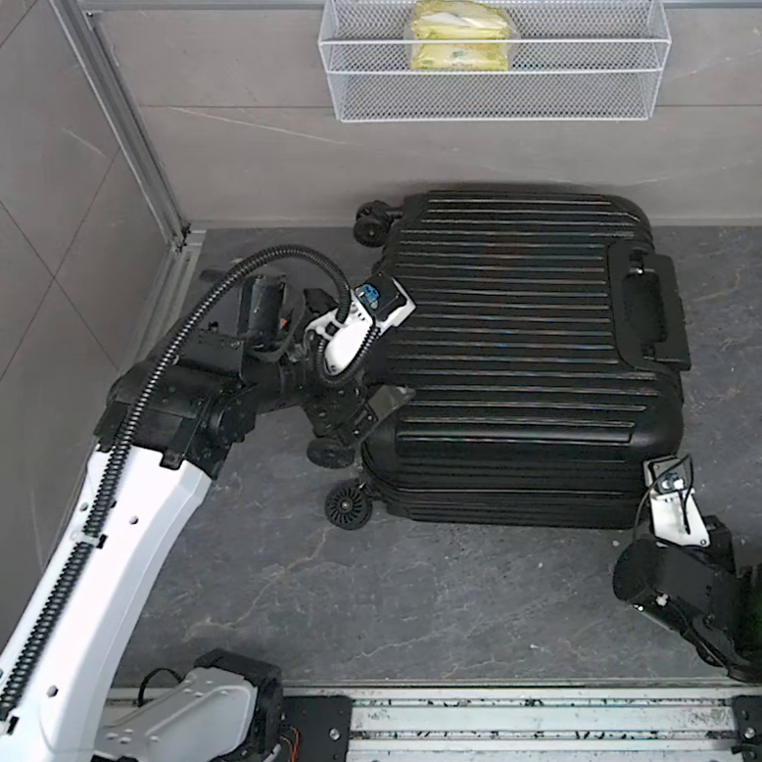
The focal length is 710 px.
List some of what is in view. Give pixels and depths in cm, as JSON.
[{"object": "white wire mesh basket", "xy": [425, 56], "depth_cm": 88.1}]
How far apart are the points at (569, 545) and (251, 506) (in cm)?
40.9
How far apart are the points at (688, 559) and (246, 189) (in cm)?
92.6
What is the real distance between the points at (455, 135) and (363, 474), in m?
0.557
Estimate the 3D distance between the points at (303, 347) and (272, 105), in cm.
61.6
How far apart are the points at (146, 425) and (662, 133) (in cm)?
90.8
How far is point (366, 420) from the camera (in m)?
0.629
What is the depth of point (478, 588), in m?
0.853
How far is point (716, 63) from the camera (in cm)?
102.9
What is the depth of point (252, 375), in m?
0.550
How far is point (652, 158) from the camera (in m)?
1.170
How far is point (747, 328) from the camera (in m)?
1.102
